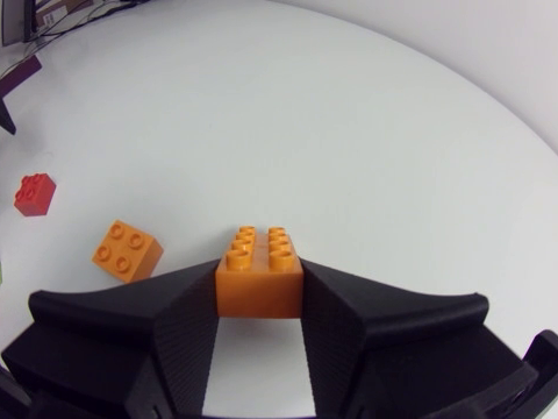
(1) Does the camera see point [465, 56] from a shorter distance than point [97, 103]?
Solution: no
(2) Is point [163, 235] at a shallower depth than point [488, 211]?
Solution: yes
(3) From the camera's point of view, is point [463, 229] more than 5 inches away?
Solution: yes
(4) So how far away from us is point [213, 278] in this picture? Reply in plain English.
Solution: That's 3.6 inches.
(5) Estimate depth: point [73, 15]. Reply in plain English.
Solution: It's roughly 25.9 inches from the lens.
